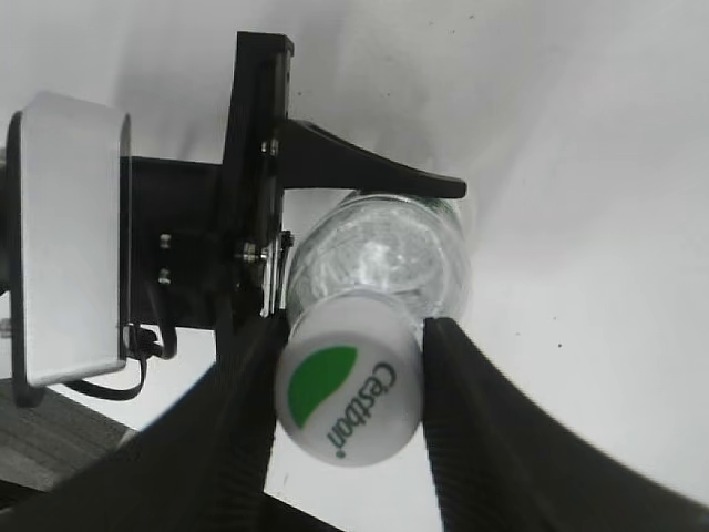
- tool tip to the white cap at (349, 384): 17 mm
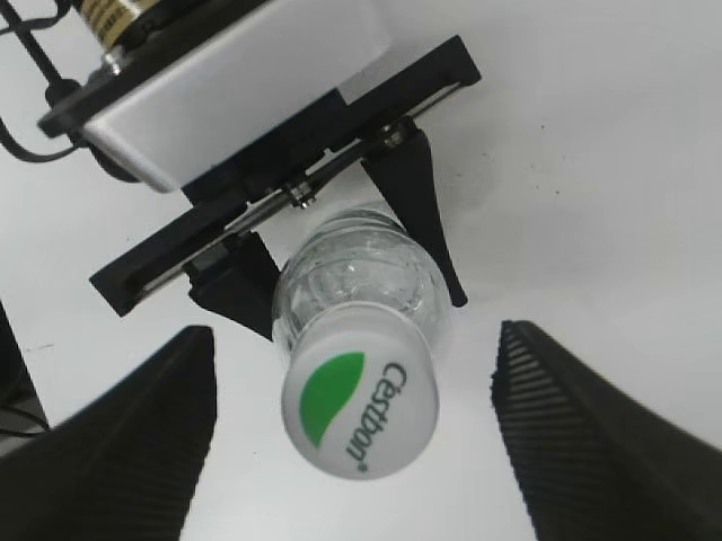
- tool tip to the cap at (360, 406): 16 mm
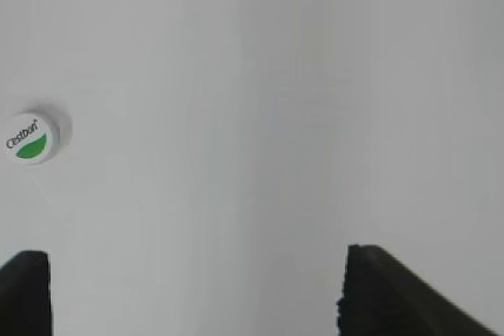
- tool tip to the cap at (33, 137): 240 mm
